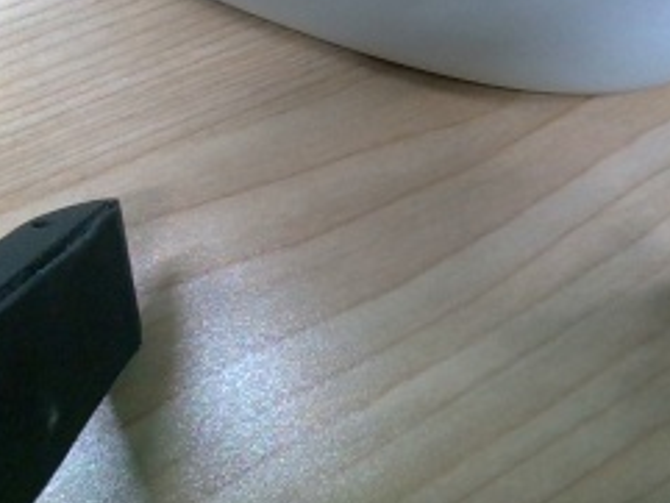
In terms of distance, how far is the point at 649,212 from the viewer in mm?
100

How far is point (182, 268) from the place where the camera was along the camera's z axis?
10.2cm

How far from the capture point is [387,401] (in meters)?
0.09

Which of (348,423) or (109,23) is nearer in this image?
(348,423)

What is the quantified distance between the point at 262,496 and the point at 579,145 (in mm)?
79

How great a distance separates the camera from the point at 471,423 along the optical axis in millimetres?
90

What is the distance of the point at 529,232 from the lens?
0.328ft

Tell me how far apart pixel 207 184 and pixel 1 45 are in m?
0.05

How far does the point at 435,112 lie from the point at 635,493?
0.07 metres

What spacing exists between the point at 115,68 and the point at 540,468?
103 millimetres

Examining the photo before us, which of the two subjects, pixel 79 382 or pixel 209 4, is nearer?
pixel 79 382

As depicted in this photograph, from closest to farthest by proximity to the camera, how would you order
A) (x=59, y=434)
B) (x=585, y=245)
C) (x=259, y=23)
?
(x=59, y=434) → (x=585, y=245) → (x=259, y=23)

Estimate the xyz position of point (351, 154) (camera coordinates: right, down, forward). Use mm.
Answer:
(3, -17, 108)

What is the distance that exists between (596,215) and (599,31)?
0.03m

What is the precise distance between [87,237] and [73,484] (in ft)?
0.13

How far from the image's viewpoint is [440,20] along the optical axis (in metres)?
0.10

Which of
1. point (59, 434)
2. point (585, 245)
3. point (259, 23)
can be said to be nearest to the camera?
point (59, 434)

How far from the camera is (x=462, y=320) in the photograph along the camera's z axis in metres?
0.10

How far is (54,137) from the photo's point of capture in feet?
0.37

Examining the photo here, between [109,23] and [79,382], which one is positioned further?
[109,23]

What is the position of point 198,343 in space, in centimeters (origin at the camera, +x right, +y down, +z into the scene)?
(-2.1, 1.4, 9.7)

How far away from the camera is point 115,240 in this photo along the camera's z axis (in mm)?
84

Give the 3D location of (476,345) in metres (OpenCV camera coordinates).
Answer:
(0.022, 0.015, 0.094)
